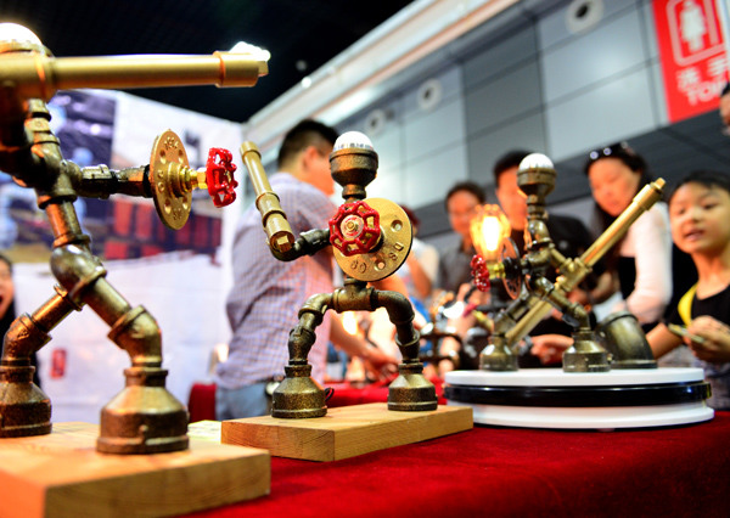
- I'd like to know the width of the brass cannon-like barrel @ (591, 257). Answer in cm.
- 2.6 cm.
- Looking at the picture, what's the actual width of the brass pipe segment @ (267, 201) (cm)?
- 2.9 cm.
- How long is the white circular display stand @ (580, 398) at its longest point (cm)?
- 35.9 cm.
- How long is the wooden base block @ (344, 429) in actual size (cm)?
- 29.1 cm.
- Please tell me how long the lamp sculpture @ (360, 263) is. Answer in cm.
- 34.2 cm.
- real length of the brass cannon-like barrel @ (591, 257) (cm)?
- 37.8 cm.
